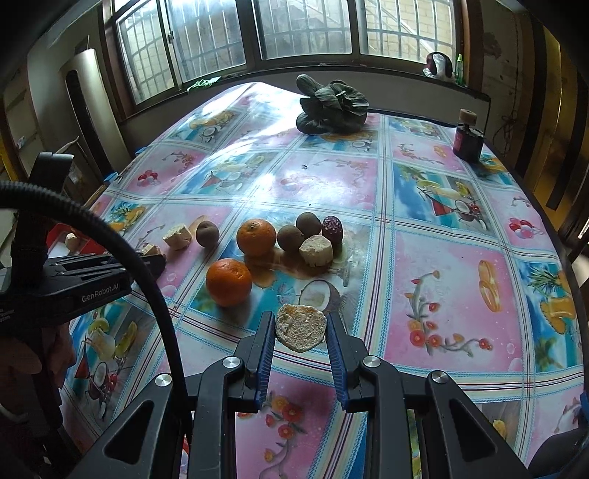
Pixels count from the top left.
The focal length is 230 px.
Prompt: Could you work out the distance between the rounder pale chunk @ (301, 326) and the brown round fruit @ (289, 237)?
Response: about 8.8cm

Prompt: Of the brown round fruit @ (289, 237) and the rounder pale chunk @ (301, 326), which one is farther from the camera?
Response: the brown round fruit

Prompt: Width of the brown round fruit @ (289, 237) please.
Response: about 2.2cm

